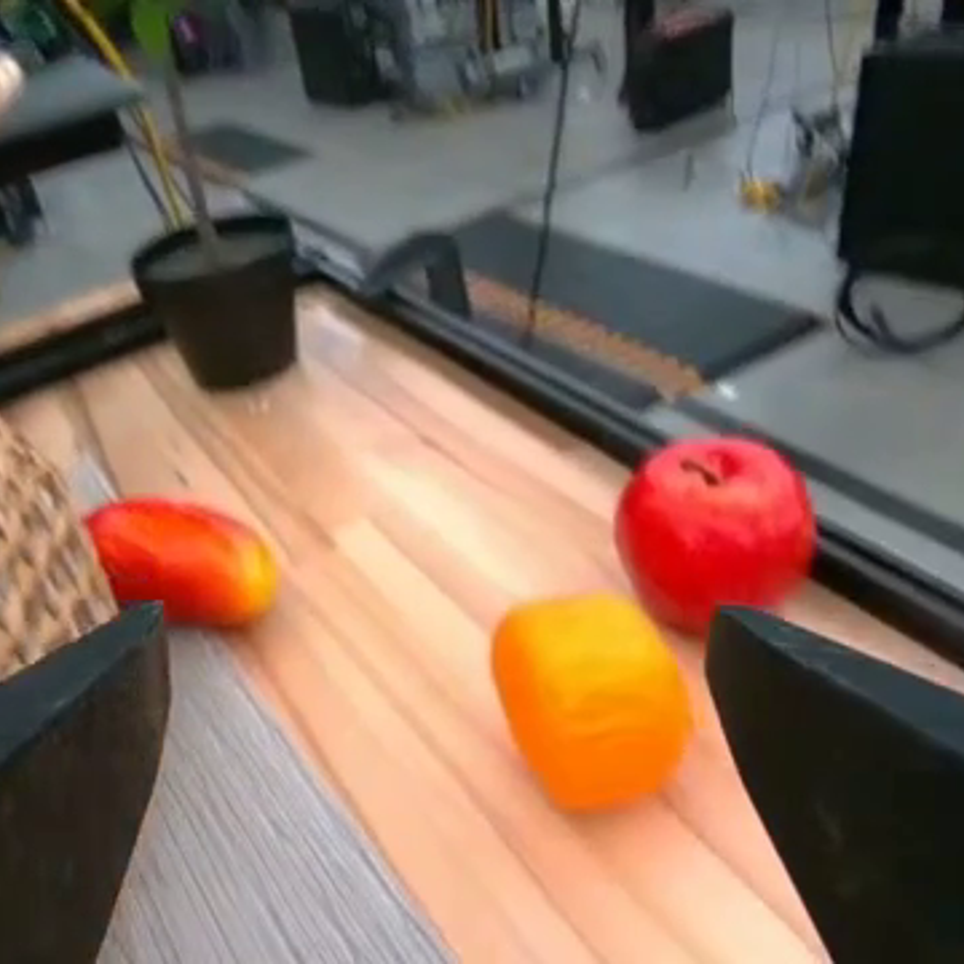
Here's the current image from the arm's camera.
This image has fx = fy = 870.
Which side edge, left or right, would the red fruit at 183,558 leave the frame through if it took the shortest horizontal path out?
left
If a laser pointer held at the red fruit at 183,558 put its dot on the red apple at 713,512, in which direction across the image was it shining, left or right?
right
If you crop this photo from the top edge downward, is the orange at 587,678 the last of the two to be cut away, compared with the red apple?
yes
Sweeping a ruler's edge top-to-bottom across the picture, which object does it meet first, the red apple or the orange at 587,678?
the red apple
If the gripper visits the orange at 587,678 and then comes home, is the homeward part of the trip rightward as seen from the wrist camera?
no
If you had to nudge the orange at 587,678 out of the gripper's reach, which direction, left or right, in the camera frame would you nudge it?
right
